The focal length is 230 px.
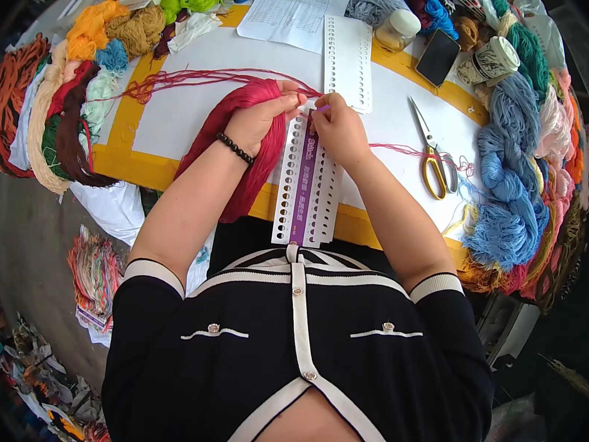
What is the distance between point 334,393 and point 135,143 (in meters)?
0.526

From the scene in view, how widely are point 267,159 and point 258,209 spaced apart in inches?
3.99

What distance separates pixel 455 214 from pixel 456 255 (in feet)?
0.325

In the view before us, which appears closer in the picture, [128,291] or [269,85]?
[128,291]

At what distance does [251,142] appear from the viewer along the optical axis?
296 millimetres

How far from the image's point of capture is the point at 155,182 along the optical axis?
1.251 feet

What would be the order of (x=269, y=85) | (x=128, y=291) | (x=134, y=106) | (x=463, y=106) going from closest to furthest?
(x=128, y=291) → (x=269, y=85) → (x=134, y=106) → (x=463, y=106)

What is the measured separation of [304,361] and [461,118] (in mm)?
595

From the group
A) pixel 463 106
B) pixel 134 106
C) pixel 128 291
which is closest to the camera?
pixel 128 291

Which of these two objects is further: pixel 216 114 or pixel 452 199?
pixel 452 199

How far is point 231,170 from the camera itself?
30.4cm

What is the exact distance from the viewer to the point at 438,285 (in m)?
0.254

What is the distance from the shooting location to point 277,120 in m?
0.311

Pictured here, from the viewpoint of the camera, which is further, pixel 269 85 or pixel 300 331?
pixel 269 85

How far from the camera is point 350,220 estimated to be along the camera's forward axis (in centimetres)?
41.1

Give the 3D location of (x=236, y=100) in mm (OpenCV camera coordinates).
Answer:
(-78, -164, 273)

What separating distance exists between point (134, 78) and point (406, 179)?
0.646 m

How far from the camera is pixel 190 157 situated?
0.351 m

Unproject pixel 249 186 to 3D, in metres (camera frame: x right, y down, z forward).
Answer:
(-0.070, -0.054, 0.350)

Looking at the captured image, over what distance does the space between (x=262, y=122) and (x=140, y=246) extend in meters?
0.237

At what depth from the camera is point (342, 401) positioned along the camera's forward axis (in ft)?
0.489

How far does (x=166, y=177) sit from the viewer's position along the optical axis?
38.0 centimetres

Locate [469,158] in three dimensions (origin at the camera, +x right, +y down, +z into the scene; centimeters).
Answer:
(41.9, -15.1, 41.2)
